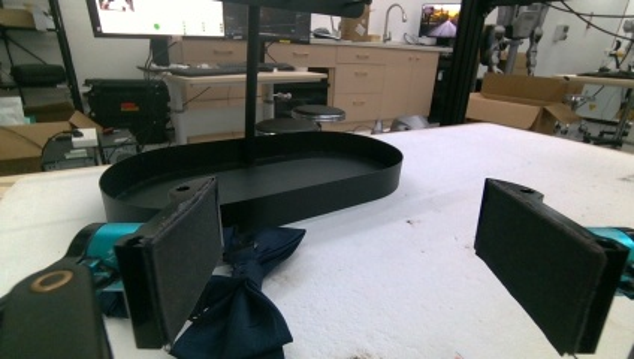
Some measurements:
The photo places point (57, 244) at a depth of 222 millimeters.
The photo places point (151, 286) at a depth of 62 millimeters.
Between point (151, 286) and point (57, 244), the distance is 219 millimeters.
